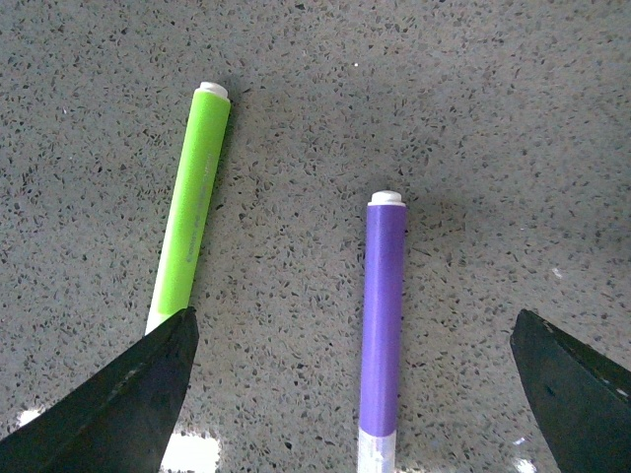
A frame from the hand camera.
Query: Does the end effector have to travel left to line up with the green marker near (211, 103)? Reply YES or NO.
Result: YES
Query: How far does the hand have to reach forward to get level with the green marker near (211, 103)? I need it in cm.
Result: 9.2 centimetres
